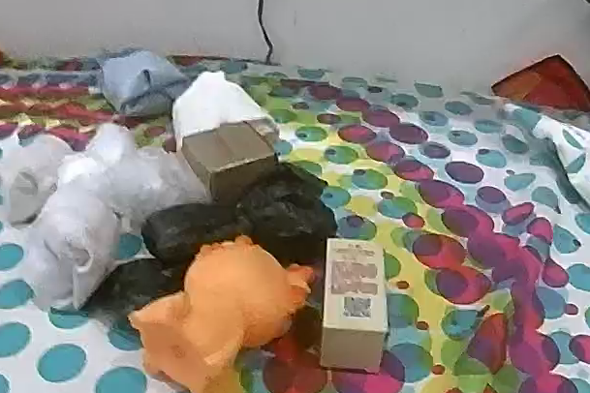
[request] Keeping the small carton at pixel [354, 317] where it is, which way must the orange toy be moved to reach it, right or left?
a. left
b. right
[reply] b. right
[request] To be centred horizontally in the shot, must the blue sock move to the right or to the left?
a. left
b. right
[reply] b. right
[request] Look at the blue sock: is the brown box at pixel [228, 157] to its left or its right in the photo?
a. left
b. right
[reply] b. right
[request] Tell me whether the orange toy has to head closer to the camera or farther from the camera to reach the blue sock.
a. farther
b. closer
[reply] a. farther
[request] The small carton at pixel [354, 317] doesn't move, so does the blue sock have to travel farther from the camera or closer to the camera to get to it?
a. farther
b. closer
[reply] b. closer
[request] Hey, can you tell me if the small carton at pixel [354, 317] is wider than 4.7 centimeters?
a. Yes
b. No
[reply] b. No
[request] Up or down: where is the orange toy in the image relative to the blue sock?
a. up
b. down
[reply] b. down
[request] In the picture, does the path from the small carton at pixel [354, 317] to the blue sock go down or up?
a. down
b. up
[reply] b. up
